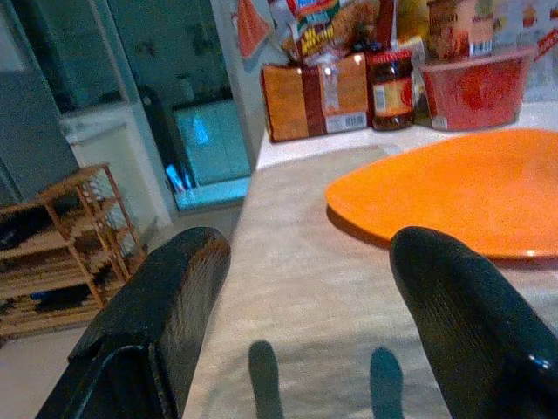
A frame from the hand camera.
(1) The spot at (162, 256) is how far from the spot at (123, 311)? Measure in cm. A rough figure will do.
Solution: 2 centimetres
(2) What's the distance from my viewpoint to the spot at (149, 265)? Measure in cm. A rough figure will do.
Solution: Looks like 8 centimetres.
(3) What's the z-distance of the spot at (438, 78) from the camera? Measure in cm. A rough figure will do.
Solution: Depth: 43 centimetres.
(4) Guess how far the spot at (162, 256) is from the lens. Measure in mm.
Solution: That's 80 millimetres.
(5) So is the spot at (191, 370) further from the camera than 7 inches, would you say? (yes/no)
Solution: no
